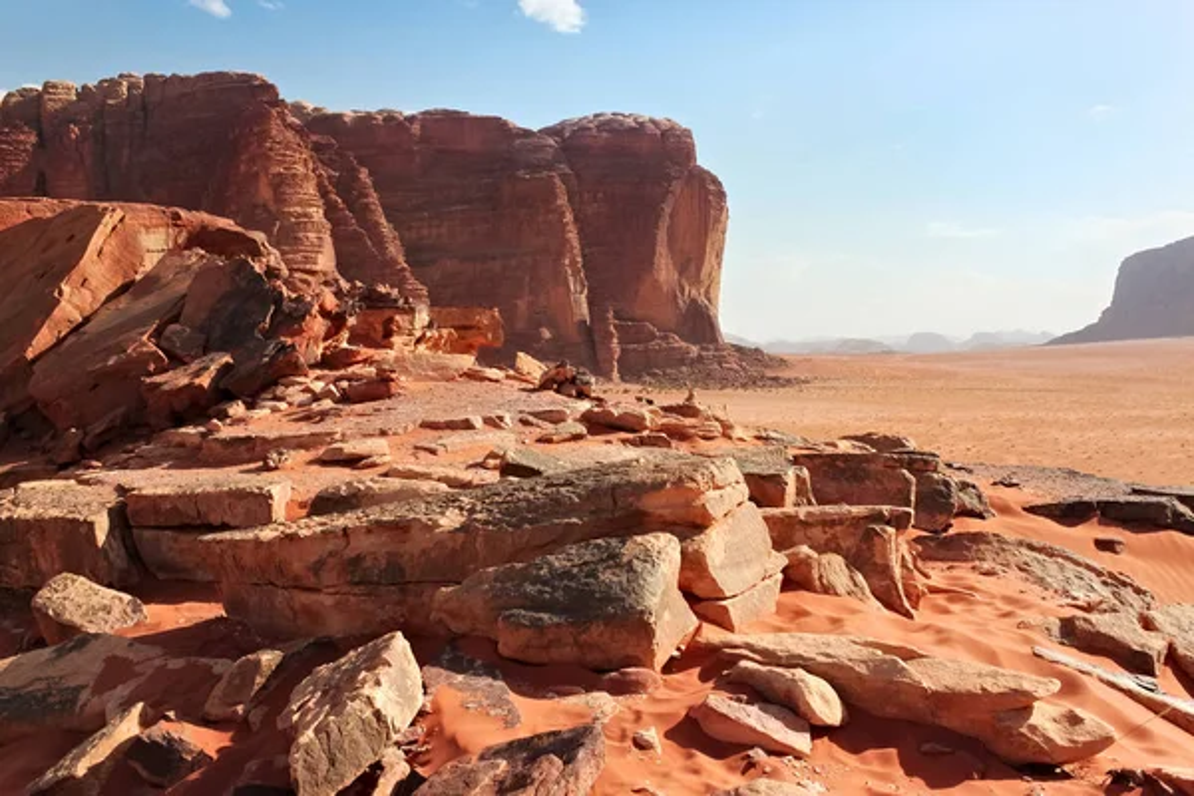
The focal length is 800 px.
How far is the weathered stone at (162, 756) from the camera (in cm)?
325.8
